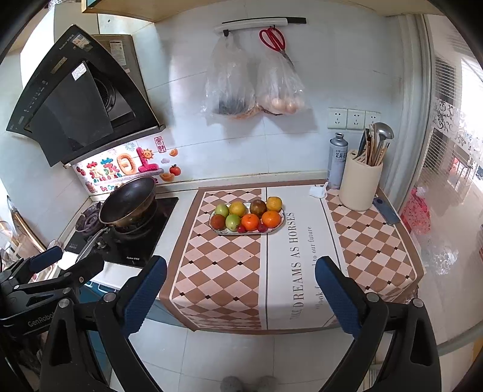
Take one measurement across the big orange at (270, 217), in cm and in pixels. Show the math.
Real span: about 6.2 cm
Edges: (265, 212), (277, 225)
Span in the image = sqrt((277 - 265)^2 + (225 - 212)^2) = 18 px
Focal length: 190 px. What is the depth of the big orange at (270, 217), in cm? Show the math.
Distance = focal length * real span / span in the image = 190 * 6.2 / 18 = 65.4 cm
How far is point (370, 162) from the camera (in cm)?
54.7
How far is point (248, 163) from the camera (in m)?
0.830
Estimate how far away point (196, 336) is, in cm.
102.8
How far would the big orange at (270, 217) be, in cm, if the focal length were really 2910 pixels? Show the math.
Distance = focal length * real span / span in the image = 2910 * 6.2 / 18 = 1002.3 cm
